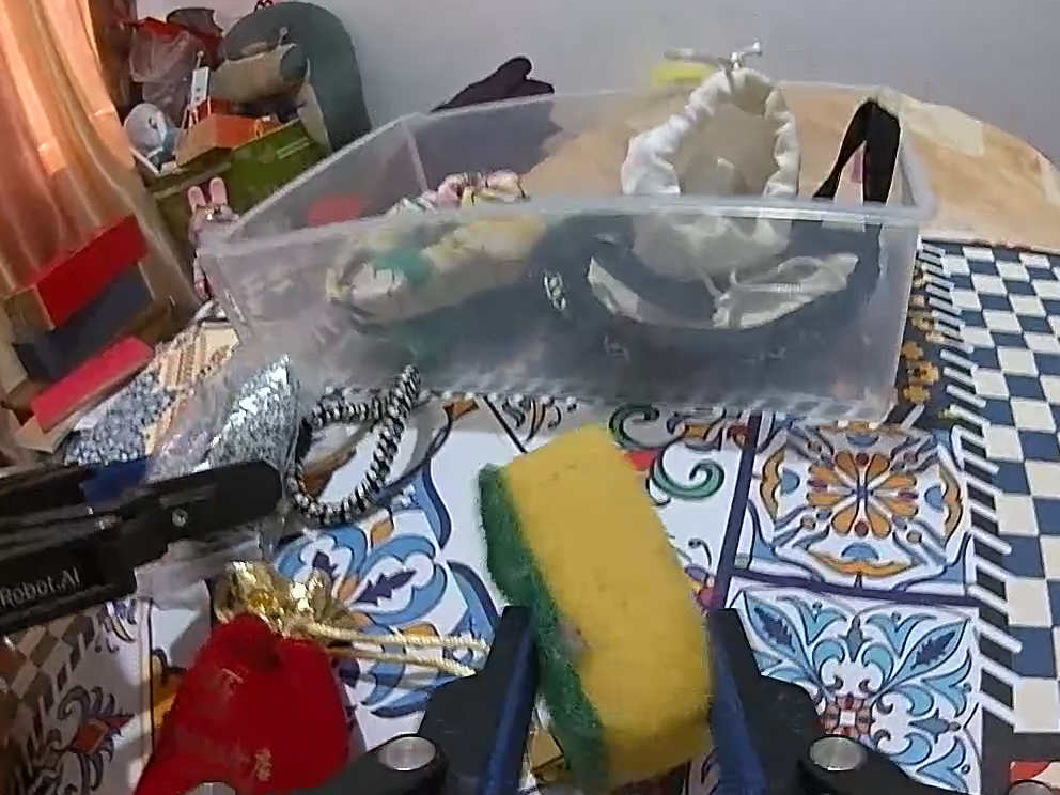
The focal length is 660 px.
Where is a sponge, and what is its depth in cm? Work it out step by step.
Position in the image: (576, 540)
Endpoints: (540, 448), (665, 771)
Apparent span = sqrt((665 - 540)^2 + (771 - 448)^2) = 346 px
Physical span: about 6.6 cm
Depth = focal length * physical span / apparent span = 660 * 6.6 / 346 = 12.6 cm
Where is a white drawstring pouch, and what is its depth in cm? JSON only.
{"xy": [730, 140], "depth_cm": 20.9}
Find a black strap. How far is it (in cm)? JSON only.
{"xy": [873, 130], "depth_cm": 18.3}
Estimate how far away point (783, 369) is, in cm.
18.8
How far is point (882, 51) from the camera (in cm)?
120.0
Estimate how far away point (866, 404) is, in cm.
19.0
